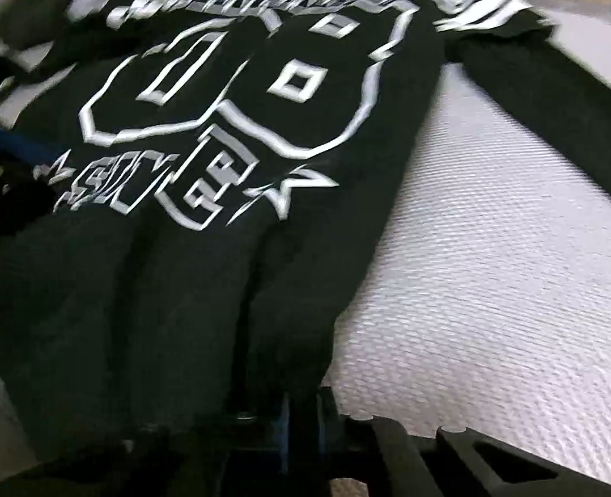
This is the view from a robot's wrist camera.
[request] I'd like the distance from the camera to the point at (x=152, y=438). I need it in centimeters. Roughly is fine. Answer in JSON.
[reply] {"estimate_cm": 7}
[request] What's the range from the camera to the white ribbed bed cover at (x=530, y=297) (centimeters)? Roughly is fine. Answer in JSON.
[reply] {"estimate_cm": 18}
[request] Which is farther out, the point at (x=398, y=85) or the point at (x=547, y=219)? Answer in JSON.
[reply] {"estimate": "point at (x=398, y=85)"}
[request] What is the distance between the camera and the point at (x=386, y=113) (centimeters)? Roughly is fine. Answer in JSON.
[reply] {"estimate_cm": 25}
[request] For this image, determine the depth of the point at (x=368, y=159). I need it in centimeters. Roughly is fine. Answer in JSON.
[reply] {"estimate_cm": 23}
